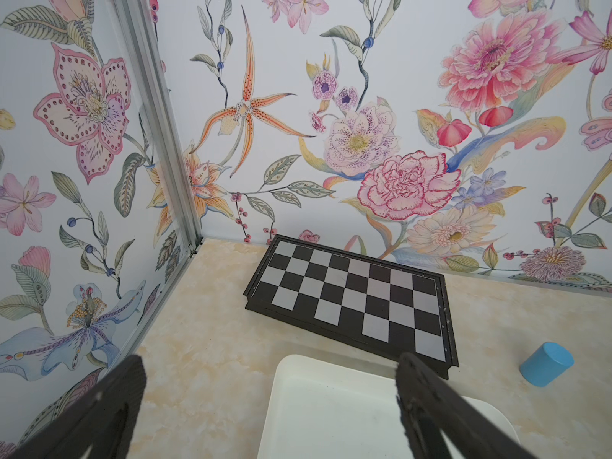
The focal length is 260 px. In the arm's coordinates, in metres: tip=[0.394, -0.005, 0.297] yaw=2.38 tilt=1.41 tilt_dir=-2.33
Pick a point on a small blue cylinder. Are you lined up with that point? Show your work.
Small blue cylinder: at (551, 359)
Going straight down, the gripper lands: below the picture
Offset right in the picture ≈ 0.346 m
Offset up in the picture ≈ 0.118 m
Picture right, in the arm's axes = (cos(yaw), sin(yaw)) = (cos(2.38), sin(2.38)) = (-0.724, 0.690)
Picture up, in the arm's axes = (-sin(yaw), cos(yaw)) = (-0.690, -0.724)
Move = offset right * picture right + offset up * picture up = 0.346 * (-0.724, 0.690) + 0.118 * (-0.690, -0.724) = (-0.332, 0.153) m
New position = tip + move = (0.394, -0.005) + (-0.332, 0.153) = (0.062, 0.148) m
Length of the move = sqrt((-0.332)^2 + 0.153^2) = 0.366 m
Lined up (within 0.02 m)? 0.366 >= 0.02, so no
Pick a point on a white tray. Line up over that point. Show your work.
White tray: at (332, 410)
Going straight down, the gripper lands: below the picture
Offset right in the picture ≈ 0.073 m
Offset up in the picture ≈ 0.089 m
Picture right, in the arm's axes = (cos(yaw), sin(yaw)) = (cos(2.38), sin(2.38)) = (-0.724, 0.690)
Picture up, in the arm's axes = (-sin(yaw), cos(yaw)) = (-0.690, -0.724)
Move = offset right * picture right + offset up * picture up = 0.073 * (-0.724, 0.690) + 0.089 * (-0.690, -0.724) = (-0.114, -0.014) m
New position = tip + move = (0.394, -0.005) + (-0.114, -0.014) = (0.280, -0.019) m
Length of the move = sqrt((-0.114)^2 + (-0.014)^2) = 0.115 m
Lined up already (within 0.02 m)? 0.115 >= 0.02, so no
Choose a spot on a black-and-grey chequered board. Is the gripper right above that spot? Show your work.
Black-and-grey chequered board: at (373, 303)
Going straight down, the gripper lands: below the picture
Offset right in the picture ≈ 0.158 m
Offset up in the picture ≈ 0.216 m
Picture right, in the arm's axes = (cos(yaw), sin(yaw)) = (cos(2.38), sin(2.38)) = (-0.724, 0.690)
Picture up, in the arm's axes = (-sin(yaw), cos(yaw)) = (-0.690, -0.724)
Move = offset right * picture right + offset up * picture up = 0.158 * (-0.724, 0.690) + 0.216 * (-0.690, -0.724) = (-0.263, -0.047) m
New position = tip + move = (0.394, -0.005) + (-0.263, -0.047) = (0.131, -0.052) m
Length of the move = sqrt((-0.263)^2 + (-0.047)^2) = 0.267 m
Lined up (within 0.02 m)? 0.267 >= 0.02, so no
